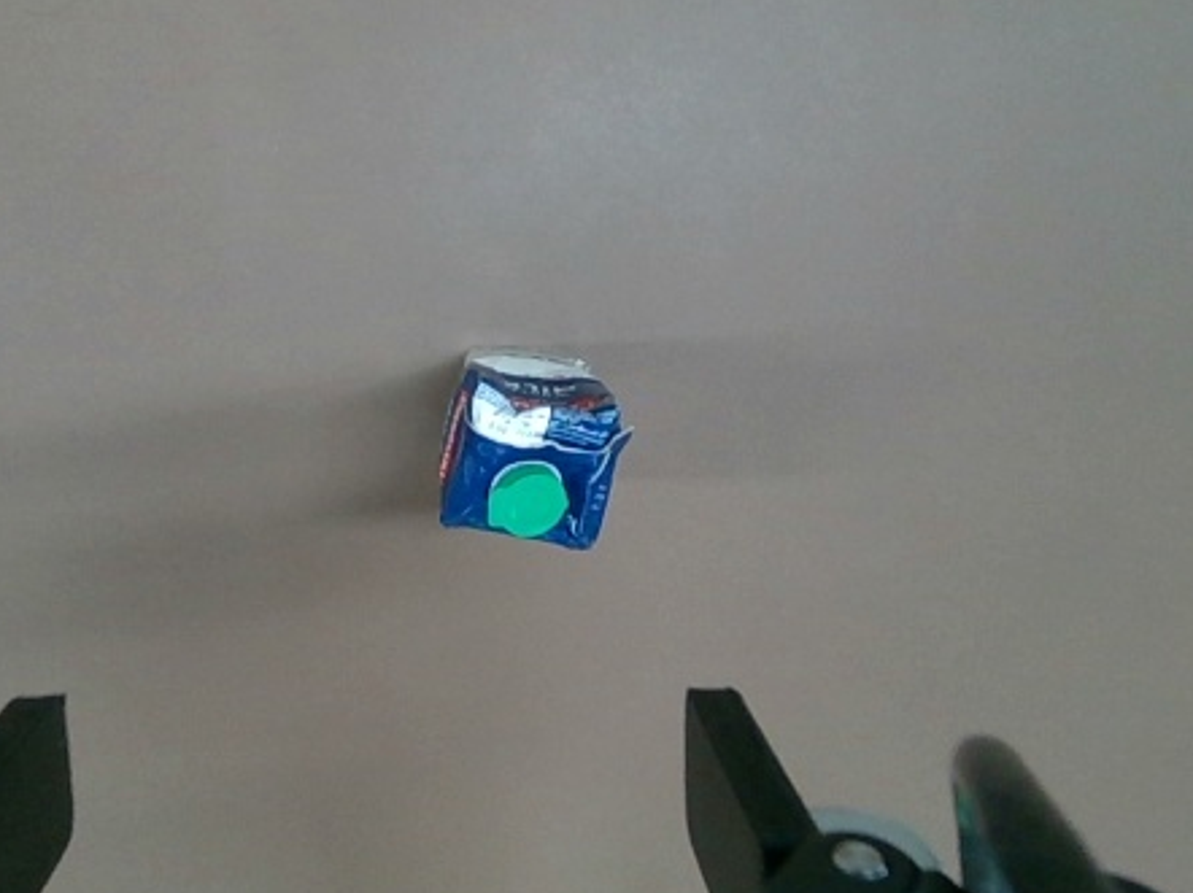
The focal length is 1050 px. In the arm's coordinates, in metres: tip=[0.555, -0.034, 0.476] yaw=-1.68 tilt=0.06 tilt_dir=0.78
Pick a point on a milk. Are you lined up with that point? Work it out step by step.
Milk: pixel (524, 451)
Going straight down, the gripper lands at: (458, 364)
Offset right in the picture ≈ 0.033 m
Offset up in the picture ≈ -0.015 m
Picture right, in the arm's axes = (cos(yaw), sin(yaw)) = (cos(-1.68), sin(-1.68)) = (-0.109, -0.994)
Picture up, in the arm's axes = (-sin(yaw), cos(yaw)) = (0.994, -0.109)
Move = offset right × picture right + offset up × picture up = 0.033 × (-0.109, -0.994) + (-0.015) × (0.994, -0.109) = (-0.019, -0.031) m
New position = tip + move = (0.555, -0.034) + (-0.019, -0.031) = (0.536, -0.065) m
Distance to move = √((-0.019)² + (-0.031)²) = 0.036 m
Lined up (within 0.02 m)? 0.036 ≥ 0.02, so no
